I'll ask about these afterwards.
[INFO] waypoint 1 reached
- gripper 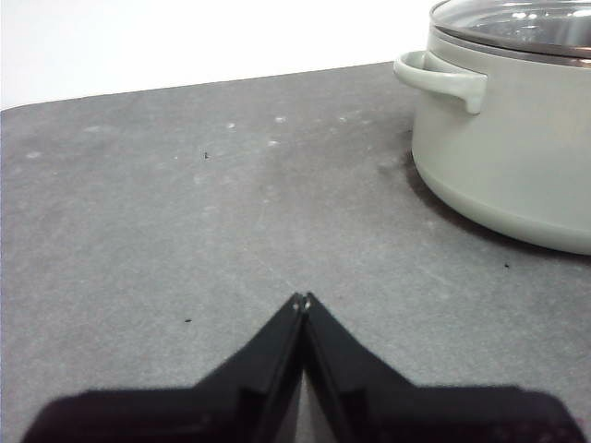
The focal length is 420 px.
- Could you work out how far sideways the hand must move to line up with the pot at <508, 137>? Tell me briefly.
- Roughly 127 millimetres right.
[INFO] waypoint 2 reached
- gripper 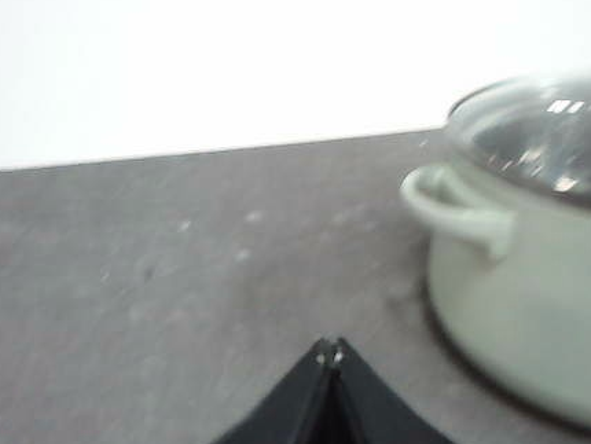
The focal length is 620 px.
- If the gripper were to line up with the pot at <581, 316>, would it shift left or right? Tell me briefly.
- I'd say right.
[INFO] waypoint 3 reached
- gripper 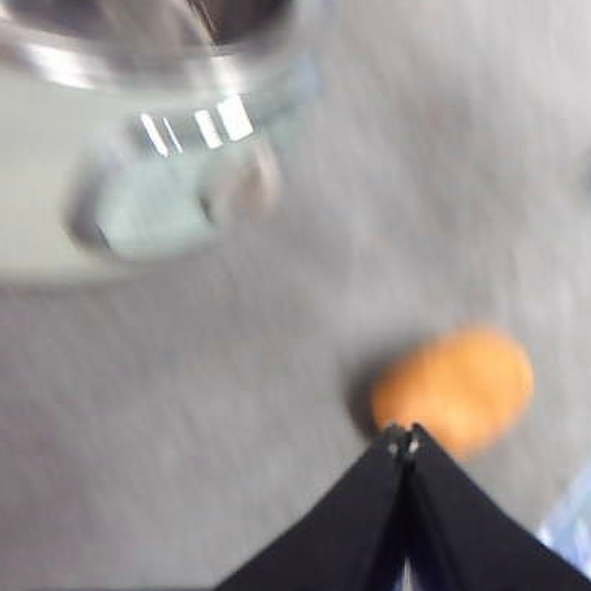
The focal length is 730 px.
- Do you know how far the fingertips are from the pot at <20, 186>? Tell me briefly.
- Around 187 millimetres, I'd say.
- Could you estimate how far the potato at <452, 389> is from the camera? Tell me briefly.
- The potato at <452, 389> sits about 365 millimetres away.
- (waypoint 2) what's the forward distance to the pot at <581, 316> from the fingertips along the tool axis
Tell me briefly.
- Approximately 152 millimetres.
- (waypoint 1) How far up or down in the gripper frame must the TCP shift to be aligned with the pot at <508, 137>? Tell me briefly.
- Should be 29 millimetres up.
